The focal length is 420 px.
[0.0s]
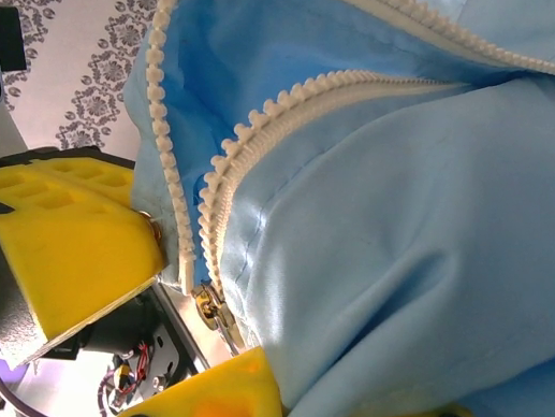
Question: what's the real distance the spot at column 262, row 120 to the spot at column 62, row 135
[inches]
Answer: It's about 25.8 inches.

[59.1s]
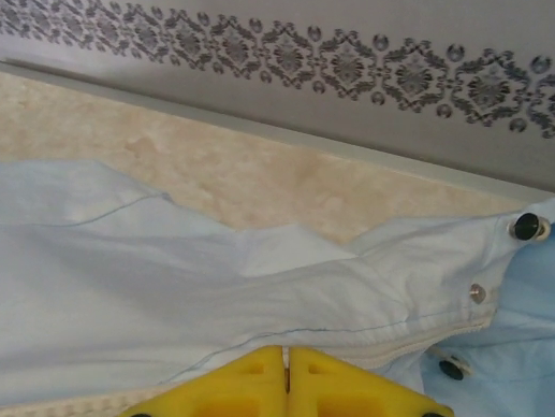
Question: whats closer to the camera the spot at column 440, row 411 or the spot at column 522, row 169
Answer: Should be the spot at column 440, row 411.

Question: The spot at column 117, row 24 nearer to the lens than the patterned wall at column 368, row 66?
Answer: no

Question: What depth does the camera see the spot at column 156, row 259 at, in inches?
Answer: Maybe 12.5 inches.

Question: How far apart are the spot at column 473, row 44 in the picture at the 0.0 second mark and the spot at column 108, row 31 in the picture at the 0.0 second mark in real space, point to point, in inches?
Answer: Somewhere around 25.3 inches.

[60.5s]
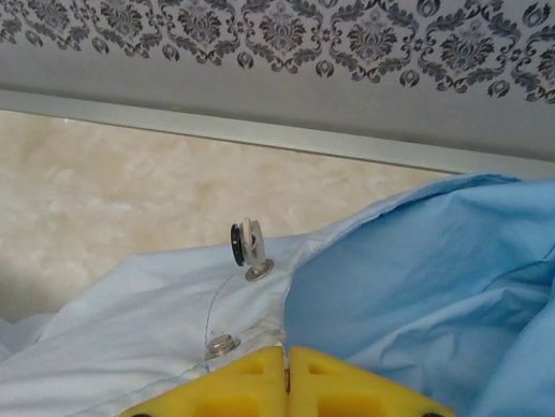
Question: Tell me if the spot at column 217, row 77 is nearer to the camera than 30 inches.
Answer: yes

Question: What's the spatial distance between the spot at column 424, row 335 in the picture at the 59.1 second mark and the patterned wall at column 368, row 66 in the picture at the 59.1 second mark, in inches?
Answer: Looks like 9.6 inches.

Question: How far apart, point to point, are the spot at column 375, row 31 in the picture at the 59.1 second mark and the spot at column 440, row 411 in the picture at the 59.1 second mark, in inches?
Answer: I get 12.9 inches.

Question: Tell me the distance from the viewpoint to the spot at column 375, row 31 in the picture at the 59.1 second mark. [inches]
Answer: That's 13.3 inches.

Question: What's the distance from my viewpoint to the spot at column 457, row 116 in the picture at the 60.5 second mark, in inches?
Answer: It's 12.2 inches away.

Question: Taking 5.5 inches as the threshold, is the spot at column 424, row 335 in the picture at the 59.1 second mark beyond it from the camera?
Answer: yes

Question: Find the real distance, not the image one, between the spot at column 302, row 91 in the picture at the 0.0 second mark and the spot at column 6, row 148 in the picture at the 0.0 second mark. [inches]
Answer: About 5.0 inches.

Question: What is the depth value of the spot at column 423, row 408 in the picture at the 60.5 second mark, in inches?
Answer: That's 2.5 inches.

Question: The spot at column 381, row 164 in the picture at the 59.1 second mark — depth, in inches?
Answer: 15.7 inches or so.

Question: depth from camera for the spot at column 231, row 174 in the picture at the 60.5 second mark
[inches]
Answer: The camera is 12.4 inches from the spot at column 231, row 174 in the picture at the 60.5 second mark.

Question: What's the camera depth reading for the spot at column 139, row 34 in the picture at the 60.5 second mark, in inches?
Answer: About 12.3 inches from the camera.

